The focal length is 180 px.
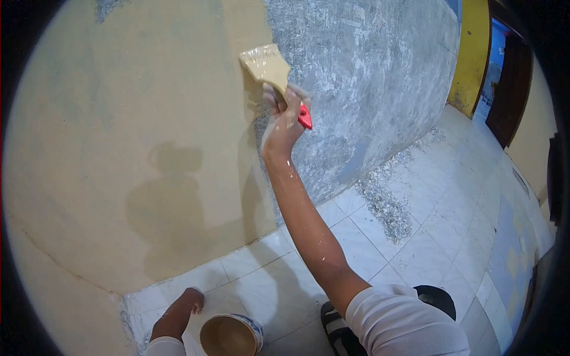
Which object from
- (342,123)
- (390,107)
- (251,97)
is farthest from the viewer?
(390,107)

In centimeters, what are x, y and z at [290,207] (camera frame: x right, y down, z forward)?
(1.2, 4.9, 31.7)

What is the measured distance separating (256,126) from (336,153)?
1.160 feet

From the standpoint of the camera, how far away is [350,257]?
672mm

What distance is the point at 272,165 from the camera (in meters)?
0.30

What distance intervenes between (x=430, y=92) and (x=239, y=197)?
1298 mm

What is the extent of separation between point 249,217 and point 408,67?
0.91 meters

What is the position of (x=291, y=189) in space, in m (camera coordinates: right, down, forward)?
(0.014, 0.017, 0.308)

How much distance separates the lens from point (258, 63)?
0.29 m

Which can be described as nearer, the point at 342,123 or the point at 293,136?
the point at 293,136

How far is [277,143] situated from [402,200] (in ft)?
2.82

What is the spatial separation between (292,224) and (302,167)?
1.006ft

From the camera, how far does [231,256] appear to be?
2.342ft

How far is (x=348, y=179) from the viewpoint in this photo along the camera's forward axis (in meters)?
0.85

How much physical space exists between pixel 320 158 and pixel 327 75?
0.29 m

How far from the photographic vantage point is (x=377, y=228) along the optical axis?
74.7 centimetres

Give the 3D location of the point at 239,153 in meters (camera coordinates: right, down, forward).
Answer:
(-0.105, -0.064, 0.429)

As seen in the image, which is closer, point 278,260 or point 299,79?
point 299,79

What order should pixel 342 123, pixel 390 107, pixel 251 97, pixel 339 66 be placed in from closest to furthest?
pixel 251 97, pixel 339 66, pixel 342 123, pixel 390 107

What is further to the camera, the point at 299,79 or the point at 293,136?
the point at 299,79

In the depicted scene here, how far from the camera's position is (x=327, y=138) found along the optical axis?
57.4 cm

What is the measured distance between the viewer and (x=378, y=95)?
55.9 cm

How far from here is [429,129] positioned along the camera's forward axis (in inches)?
48.55
